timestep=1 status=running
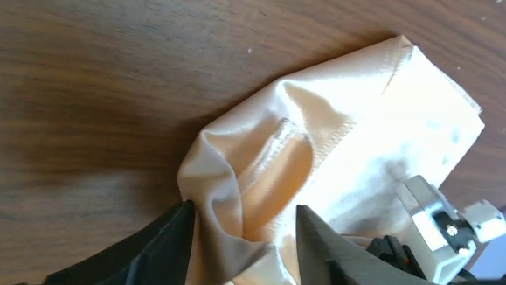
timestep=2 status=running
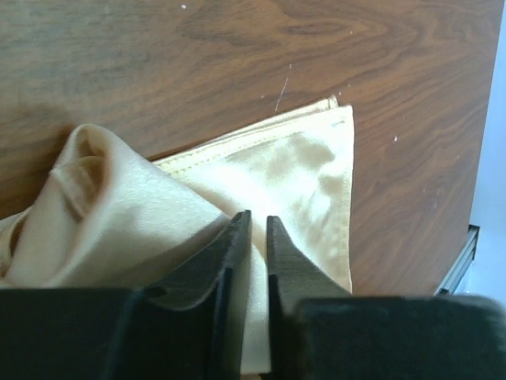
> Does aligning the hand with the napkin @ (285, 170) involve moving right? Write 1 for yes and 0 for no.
1
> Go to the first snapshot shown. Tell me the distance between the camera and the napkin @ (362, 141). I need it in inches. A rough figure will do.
Depth: 9 inches.
